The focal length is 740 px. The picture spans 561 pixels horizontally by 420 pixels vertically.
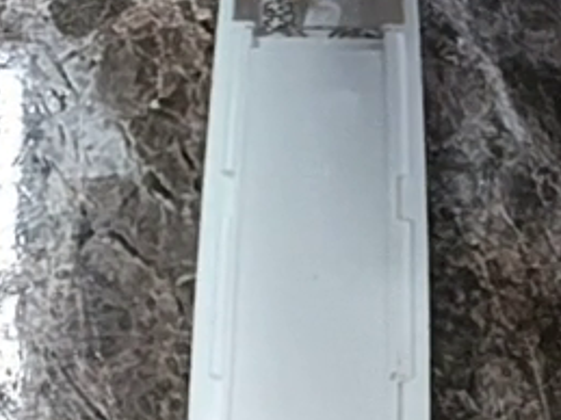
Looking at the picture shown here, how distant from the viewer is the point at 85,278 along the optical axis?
0.394 ft

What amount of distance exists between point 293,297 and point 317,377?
0.01m

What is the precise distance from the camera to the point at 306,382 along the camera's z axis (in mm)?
87

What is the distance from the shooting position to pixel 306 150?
9.6cm

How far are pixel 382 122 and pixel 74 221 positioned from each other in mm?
57

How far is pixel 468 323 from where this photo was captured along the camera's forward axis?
0.12 metres

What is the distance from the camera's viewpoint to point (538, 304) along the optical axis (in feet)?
0.38

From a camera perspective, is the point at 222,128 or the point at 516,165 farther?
the point at 516,165

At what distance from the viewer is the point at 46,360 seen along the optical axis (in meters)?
0.12

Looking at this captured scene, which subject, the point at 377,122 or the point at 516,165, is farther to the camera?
the point at 516,165

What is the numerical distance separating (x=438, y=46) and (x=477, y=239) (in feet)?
0.12

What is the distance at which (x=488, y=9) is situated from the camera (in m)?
0.14

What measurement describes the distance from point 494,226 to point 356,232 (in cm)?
3.9

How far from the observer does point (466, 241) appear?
0.395 ft

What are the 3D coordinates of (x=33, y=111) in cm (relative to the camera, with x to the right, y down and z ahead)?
(-4.6, -1.7, 13.1)

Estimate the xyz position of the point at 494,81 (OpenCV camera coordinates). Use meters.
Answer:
(0.039, -0.023, 0.130)

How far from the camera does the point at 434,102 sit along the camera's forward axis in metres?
0.13

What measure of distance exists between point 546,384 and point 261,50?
0.07 m

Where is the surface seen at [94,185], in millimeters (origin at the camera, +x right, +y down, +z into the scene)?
(-32, -4, 126)

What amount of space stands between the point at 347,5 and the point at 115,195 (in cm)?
5.1
